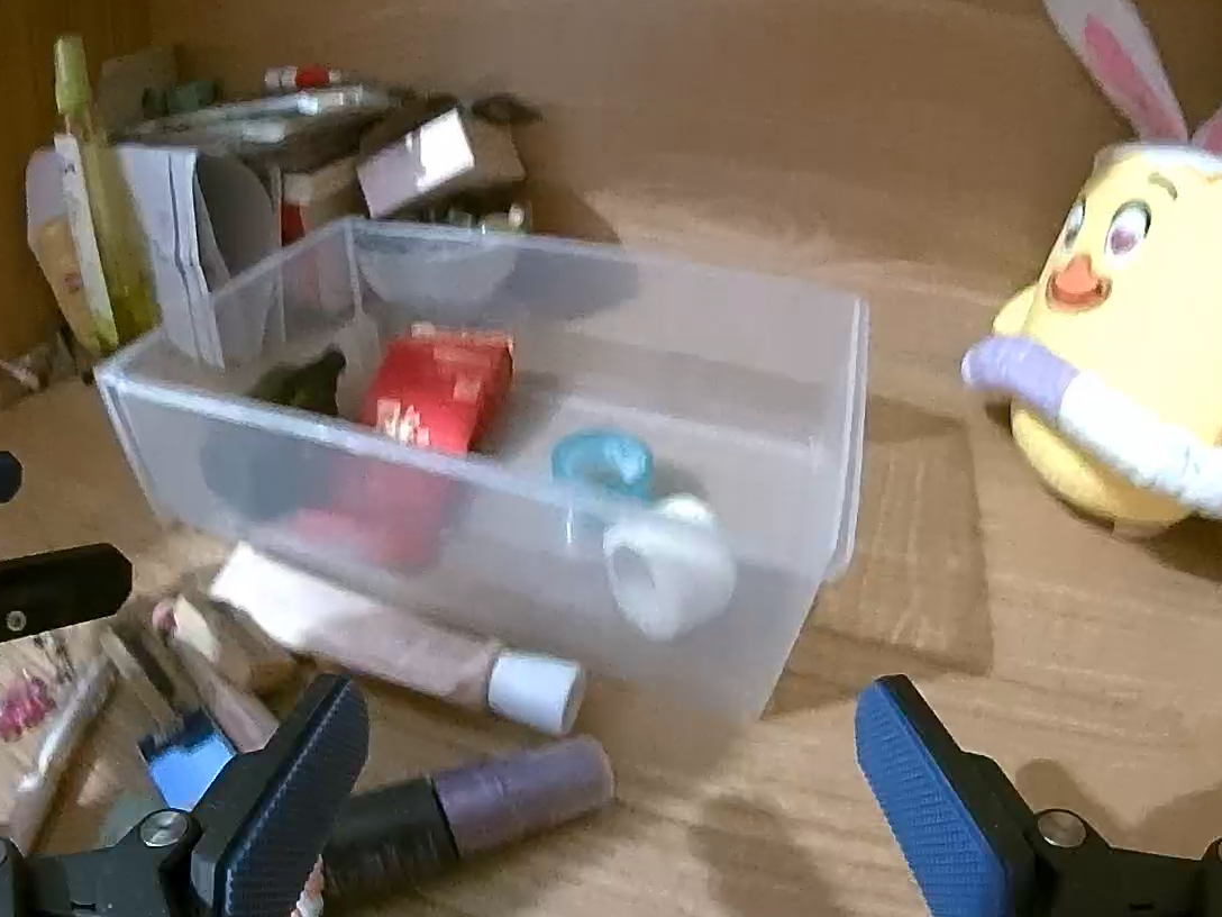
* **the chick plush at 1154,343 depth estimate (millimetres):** 197
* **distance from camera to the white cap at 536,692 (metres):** 0.19
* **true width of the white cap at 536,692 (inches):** 1
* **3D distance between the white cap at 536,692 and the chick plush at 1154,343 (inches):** 10
